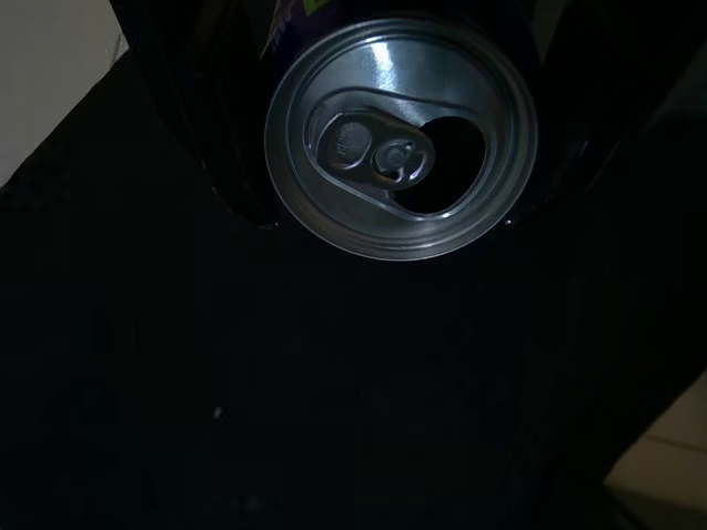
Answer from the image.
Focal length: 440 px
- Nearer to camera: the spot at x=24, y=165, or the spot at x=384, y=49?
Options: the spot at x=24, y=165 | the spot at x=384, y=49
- the spot at x=384, y=49
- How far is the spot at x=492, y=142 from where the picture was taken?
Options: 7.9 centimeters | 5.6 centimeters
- 7.9 centimeters
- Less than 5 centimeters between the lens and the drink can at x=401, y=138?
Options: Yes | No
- No
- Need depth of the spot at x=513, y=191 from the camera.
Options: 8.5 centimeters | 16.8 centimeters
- 8.5 centimeters
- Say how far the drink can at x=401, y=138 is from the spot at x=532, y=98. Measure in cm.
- 2.3 centimeters
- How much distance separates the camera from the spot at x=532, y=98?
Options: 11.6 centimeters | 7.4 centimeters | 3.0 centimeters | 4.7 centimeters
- 7.4 centimeters
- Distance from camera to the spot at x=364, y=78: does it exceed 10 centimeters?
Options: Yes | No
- No
